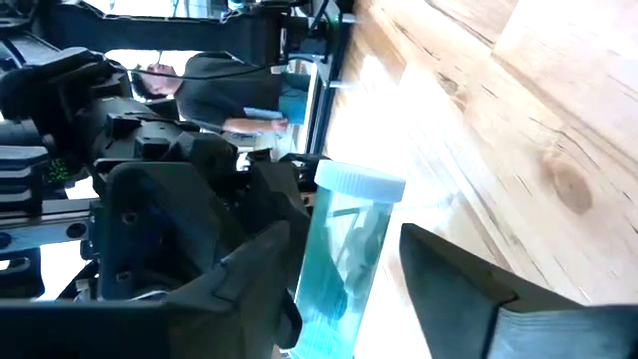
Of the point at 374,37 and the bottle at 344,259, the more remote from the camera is the point at 374,37.
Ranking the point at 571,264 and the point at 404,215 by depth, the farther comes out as the point at 404,215.
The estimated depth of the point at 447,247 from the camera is 3.4 in.
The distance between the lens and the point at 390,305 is 15.2 in.
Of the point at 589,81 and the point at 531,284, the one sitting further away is the point at 589,81.
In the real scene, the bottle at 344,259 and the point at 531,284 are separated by 2.1 in, point to point.
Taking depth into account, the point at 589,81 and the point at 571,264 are 3.7 in apart.
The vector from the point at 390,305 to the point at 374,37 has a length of 13.0 in.
